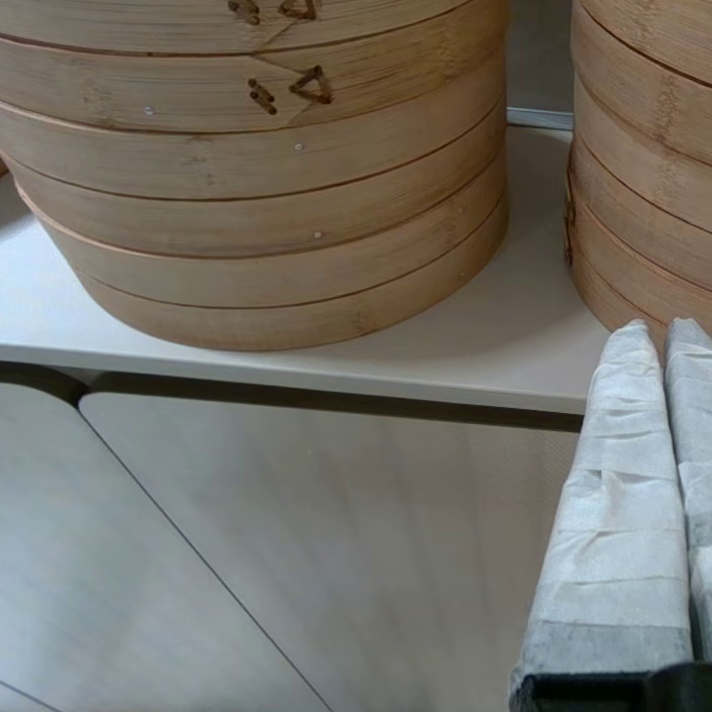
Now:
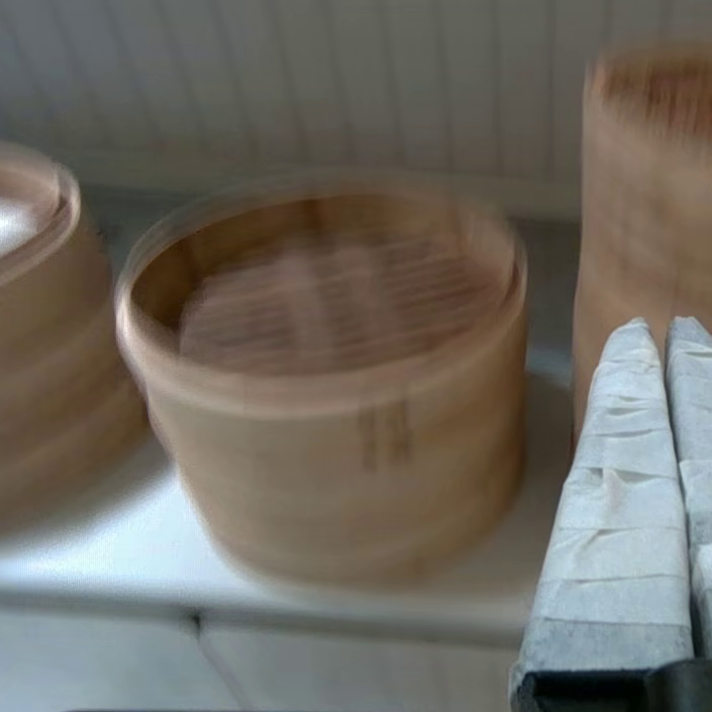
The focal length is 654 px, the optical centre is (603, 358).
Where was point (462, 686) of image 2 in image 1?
[427, 473]
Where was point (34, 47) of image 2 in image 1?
out of view
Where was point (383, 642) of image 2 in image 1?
[318, 411]
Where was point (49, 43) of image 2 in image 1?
out of view
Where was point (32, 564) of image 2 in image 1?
out of view
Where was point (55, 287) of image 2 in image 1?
out of view
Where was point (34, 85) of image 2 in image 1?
out of view
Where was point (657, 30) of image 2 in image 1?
out of view
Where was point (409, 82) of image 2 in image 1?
out of view
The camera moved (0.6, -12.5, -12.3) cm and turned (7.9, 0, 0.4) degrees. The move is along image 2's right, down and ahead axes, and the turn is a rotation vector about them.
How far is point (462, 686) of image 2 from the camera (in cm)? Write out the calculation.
In image 1: (427, 473)
Lens distortion: small
With the camera's turn undone = (427, 473) rotated by (-7.9, 0, -0.4) degrees = (422, 570)
Disparity in y = 570 − 686 = -116 px
Pixels from centre = 570 − 358 = 212 px
Depth = (focal length × move down − pixels from centre × move ahead) ÷ disparity = (654 × (-12.5) − 212 × (-12.3)) ÷ (-116) = (-8175 − (-2607.6)) ÷ (-116) = -5567.4 ÷ (-116) = 48.0 cm
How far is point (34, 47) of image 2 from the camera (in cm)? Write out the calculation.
In image 1: out of view, so can't triangulate
Depth by eye ≈ 78.8 cm
